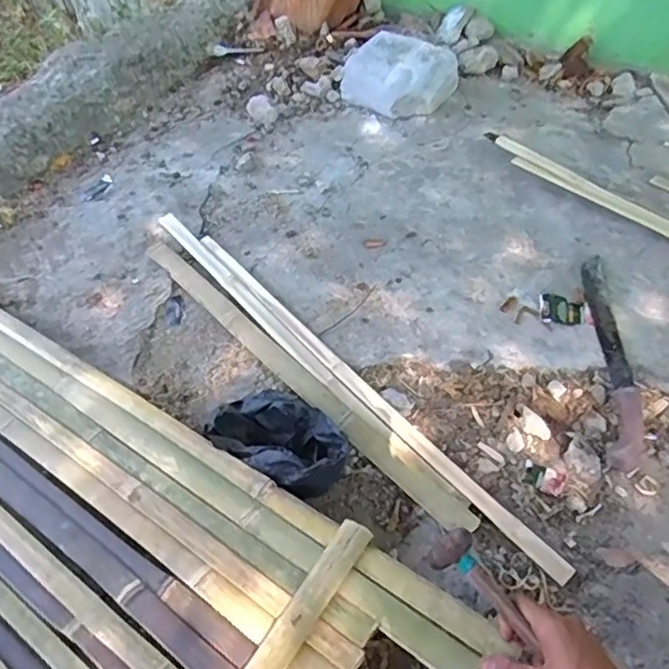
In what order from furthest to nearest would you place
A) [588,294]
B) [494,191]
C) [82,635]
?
[494,191]
[588,294]
[82,635]

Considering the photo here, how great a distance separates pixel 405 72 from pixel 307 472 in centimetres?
111.1

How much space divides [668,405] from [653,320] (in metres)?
0.155

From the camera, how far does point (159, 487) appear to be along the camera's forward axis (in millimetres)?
749

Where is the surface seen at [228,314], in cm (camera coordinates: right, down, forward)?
(-18.2, -3.5, 103.2)

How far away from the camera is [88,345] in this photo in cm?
102.6

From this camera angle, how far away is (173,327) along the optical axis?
105.3 cm

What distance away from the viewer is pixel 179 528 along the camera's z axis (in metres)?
0.704

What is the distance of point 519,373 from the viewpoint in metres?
0.932

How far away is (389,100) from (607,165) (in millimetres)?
538

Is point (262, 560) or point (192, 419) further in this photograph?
point (192, 419)

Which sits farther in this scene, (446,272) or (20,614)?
(446,272)

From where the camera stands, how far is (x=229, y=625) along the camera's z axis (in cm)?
62.4

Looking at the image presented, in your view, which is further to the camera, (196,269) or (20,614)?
(196,269)

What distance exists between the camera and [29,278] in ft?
3.757

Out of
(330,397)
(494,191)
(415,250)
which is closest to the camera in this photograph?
(330,397)

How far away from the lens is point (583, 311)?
100.4 cm

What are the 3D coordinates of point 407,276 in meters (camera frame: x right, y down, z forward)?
(0.131, -0.105, 1.088)

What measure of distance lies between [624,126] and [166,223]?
106.5 centimetres

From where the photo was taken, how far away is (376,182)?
1.306m

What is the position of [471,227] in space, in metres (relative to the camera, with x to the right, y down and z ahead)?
(0.273, -0.214, 1.204)

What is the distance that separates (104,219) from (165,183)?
15.6 cm

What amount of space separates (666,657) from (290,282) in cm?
76.1
